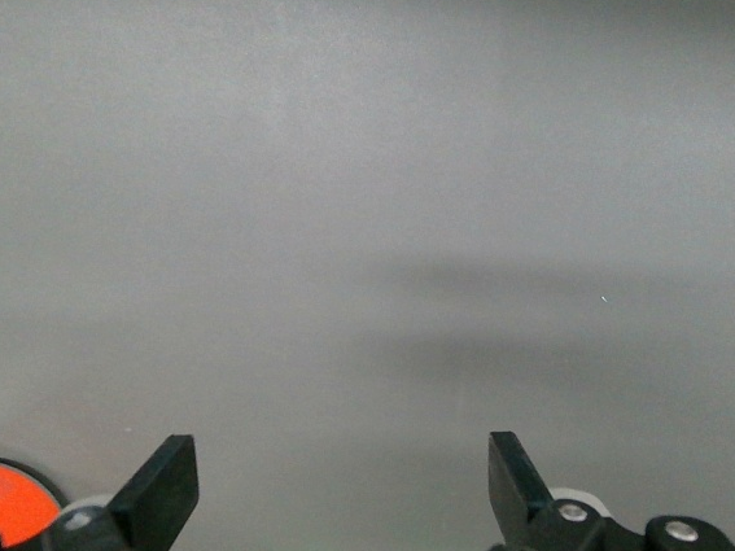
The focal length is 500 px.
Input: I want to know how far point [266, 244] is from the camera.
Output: 52.6 centimeters
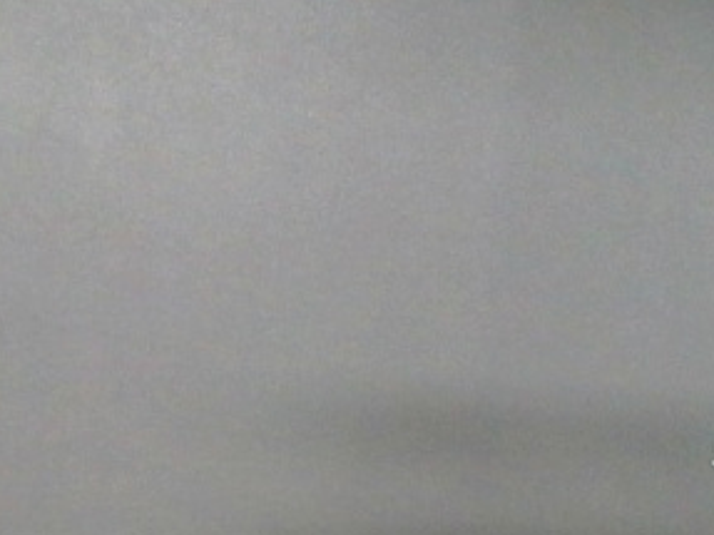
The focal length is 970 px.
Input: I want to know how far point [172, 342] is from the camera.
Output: 52.9 centimeters
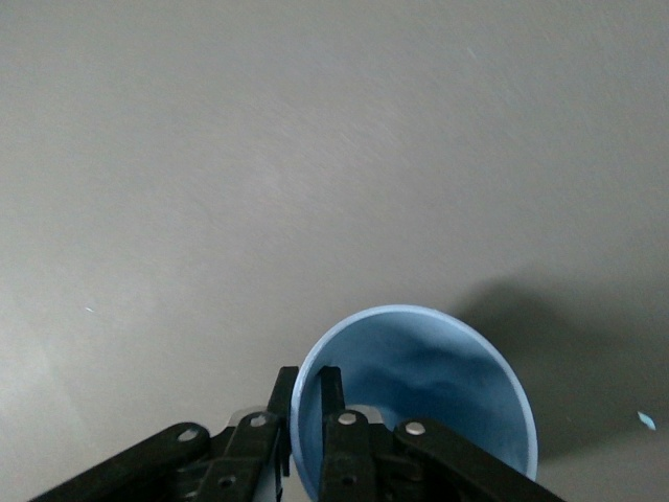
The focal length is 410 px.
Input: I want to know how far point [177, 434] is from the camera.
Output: 11.0 centimeters
